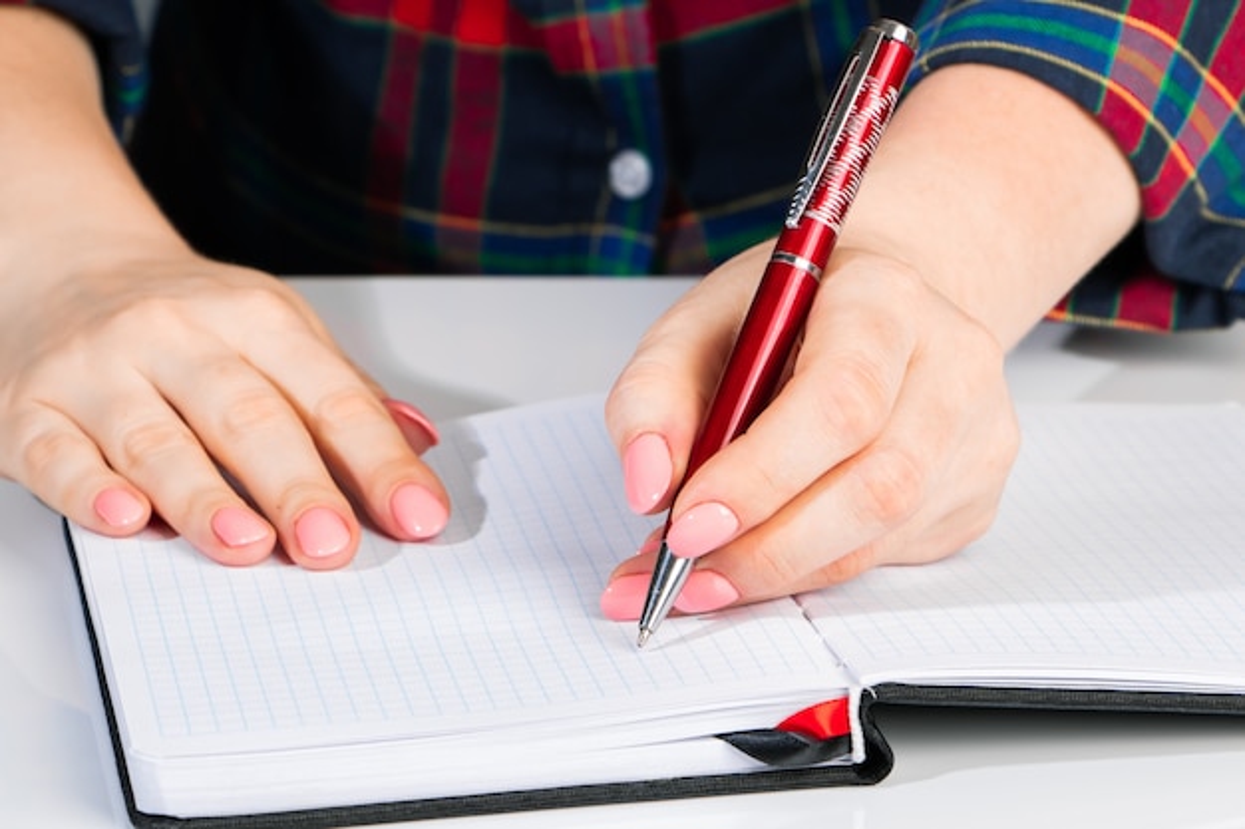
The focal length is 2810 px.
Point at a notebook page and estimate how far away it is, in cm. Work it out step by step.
Pixel: (438, 619)
Edges: (104, 637), (796, 607)
Span in pixels = sqrt((796 - 104)^2 + (637 - 607)^2) = 693 px
Physical span ≈ 13.3 cm
Distance = focal length * physical span / span in pixels = 2810 * 13.3 / 693 = 53.9 cm
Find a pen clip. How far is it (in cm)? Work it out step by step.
Pixel: (840, 112)
Edges: (786, 225), (884, 20)
Span in pixels = sqrt((884 - 786)^2 + (225 - 20)^2) = 227 px
Physical span ≈ 4.6 cm
Distance = focal length * physical span / span in pixels = 2810 * 4.6 / 227 = 56.9 cm
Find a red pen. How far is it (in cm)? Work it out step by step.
Pixel: (792, 265)
Edges: (643, 641), (893, 26)
Span in pixels = sqrt((893 - 643)^2 + (641 - 26)^2) = 664 px
Physical span ≈ 13.3 cm
Distance = focal length * physical span / span in pixels = 2810 * 13.3 / 664 = 56.3 cm
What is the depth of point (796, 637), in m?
0.54
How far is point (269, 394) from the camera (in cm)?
60.9
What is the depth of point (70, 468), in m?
0.59
